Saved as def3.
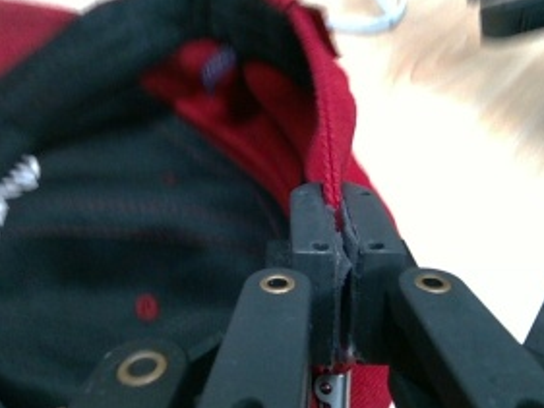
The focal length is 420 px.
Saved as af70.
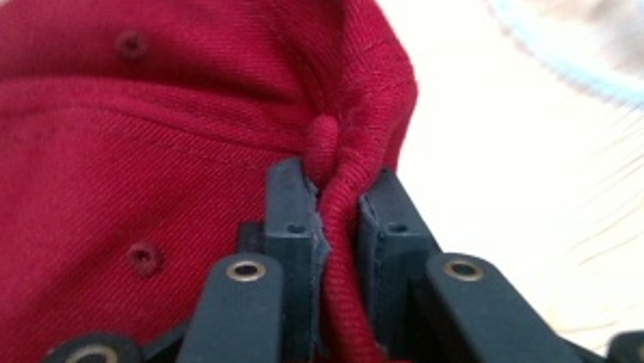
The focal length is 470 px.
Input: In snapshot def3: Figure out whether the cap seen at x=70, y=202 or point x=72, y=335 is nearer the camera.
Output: point x=72, y=335
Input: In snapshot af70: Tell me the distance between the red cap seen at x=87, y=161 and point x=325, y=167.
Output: 2.5 in
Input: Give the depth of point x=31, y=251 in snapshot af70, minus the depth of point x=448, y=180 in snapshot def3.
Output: -5.3 in
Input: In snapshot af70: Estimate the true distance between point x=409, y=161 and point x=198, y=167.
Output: 3.7 in
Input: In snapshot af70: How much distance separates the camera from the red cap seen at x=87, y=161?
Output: 4.6 in
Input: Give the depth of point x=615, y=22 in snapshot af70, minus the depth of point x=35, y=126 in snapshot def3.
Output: 4.5 in
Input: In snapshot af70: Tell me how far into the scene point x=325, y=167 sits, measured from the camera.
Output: 4.2 in
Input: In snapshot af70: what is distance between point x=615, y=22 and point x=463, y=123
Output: 6.0 in
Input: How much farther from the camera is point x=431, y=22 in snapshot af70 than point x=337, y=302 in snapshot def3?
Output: 6.4 in
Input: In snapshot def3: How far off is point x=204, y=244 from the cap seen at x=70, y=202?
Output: 2.2 in
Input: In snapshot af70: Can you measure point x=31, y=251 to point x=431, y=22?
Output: 8.5 in
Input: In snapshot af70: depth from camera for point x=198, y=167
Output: 5.2 in
